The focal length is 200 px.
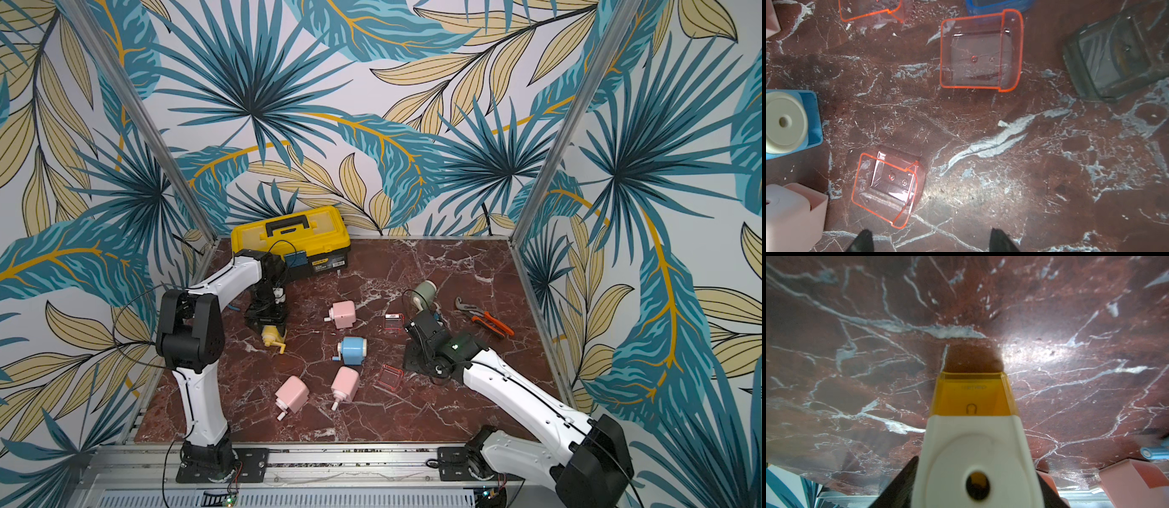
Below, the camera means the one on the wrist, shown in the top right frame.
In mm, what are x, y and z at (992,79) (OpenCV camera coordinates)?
(21, -40, 193)

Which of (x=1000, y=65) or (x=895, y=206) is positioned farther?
(x=895, y=206)

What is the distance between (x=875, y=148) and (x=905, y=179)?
4.5 cm

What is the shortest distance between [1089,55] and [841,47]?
9.09 inches

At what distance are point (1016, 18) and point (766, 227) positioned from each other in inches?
10.32

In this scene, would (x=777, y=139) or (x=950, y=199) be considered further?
(x=950, y=199)

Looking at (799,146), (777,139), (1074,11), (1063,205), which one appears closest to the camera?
(777,139)

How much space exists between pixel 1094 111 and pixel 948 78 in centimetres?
12.6

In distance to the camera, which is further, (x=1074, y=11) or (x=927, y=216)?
(x=927, y=216)

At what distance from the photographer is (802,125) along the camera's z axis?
16.3 centimetres

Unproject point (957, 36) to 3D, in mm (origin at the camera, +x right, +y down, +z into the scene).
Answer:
(-11, -77, 189)

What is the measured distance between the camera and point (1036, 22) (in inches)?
7.33

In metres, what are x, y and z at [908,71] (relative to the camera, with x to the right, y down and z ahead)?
(-0.059, -0.050, 0.195)

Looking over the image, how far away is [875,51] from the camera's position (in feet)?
0.635

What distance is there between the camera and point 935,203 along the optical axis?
0.690 feet

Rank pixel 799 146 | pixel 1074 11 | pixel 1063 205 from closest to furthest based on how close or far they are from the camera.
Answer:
pixel 799 146 < pixel 1074 11 < pixel 1063 205

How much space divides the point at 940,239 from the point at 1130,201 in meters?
0.174

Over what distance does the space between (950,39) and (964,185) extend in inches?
5.22

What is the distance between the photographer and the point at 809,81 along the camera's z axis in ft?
0.656

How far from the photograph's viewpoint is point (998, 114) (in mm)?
197

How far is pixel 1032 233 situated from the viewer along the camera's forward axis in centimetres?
20.9

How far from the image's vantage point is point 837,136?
0.677 feet

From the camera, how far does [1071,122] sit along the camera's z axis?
0.195 m
